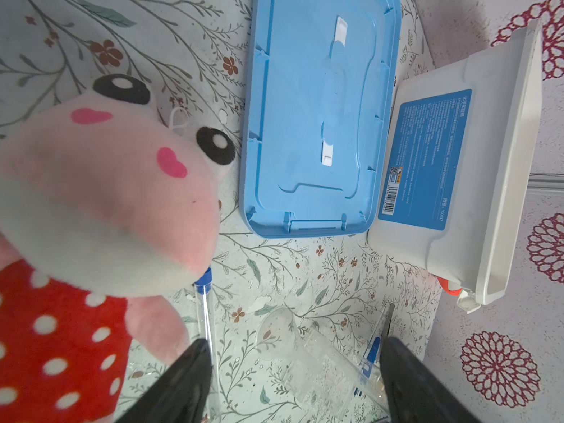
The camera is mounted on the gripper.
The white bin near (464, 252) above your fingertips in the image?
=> yes
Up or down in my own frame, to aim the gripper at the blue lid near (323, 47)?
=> up
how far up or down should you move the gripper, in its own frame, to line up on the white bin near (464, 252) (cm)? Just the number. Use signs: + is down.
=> +8.4
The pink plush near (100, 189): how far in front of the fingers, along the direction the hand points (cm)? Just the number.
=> 3.7
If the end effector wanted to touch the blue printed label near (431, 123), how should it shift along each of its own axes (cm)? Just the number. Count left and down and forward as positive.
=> [-19.9, -4.1, +30.7]
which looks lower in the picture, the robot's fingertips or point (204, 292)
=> the robot's fingertips
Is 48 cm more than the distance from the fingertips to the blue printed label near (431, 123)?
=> yes
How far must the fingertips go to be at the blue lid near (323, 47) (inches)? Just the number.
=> 11.8
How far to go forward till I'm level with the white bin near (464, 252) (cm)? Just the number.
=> 17.9
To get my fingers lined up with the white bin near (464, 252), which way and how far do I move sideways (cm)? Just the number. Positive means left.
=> -20.6
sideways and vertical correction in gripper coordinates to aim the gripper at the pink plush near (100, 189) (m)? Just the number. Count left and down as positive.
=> [+0.084, -0.050]
